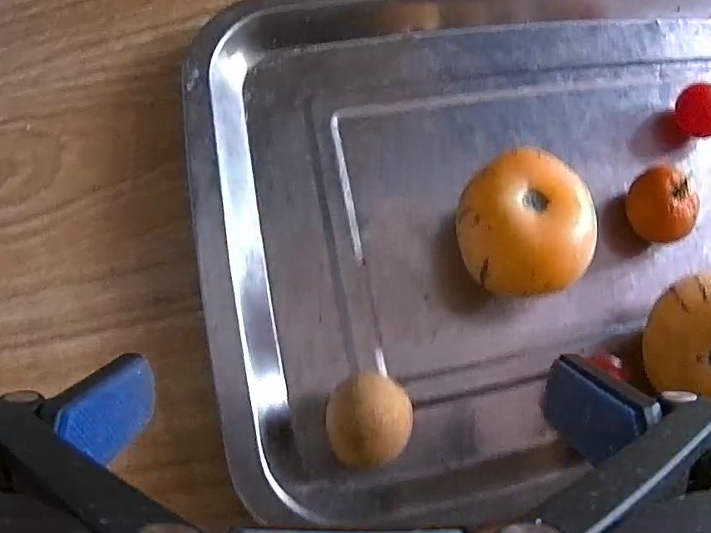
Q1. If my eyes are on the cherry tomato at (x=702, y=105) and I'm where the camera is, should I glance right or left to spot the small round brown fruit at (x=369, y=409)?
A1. Left.

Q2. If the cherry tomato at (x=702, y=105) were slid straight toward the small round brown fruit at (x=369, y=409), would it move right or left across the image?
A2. Left.

